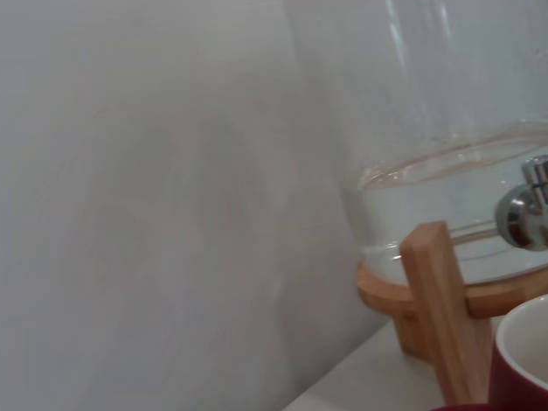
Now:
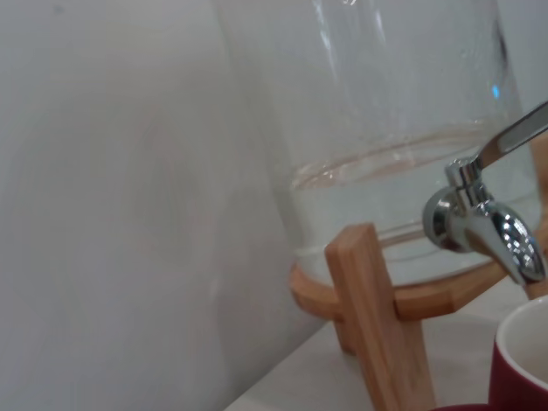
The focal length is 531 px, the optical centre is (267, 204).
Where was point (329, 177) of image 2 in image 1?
[394, 178]
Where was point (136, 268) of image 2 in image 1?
[204, 266]
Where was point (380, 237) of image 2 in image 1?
[452, 235]
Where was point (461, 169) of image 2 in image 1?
[537, 167]
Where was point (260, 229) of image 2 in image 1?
[318, 230]
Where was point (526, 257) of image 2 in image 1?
out of view
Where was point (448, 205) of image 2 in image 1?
[522, 203]
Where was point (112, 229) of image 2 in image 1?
[182, 229]
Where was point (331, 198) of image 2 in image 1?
[400, 198]
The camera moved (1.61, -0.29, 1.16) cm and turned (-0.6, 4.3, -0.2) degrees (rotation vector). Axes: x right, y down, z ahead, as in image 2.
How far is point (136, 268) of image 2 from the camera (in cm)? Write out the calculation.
Same point in image 1: (204, 266)
Lens distortion: small
Without the rotation = (204, 266) rotated by (0.6, -4.3, 0.2) degrees = (163, 261)
Parallax in x = 163 - 136 = 27 px
Pixels from centre = 163 - 267 = -104 px
Depth = (focal length · move right - pixels from centre · move ahead) / parallax = (531 · 1.61 - (-104) · 1.16) / 27 = (854.91 - (-120.64)) / 27 = 975.55 / 27 = 36.1 cm
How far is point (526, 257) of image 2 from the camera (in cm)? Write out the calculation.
Same point in image 1: out of view, so can't triangulate
Estimated depth ≈ 22.0 cm
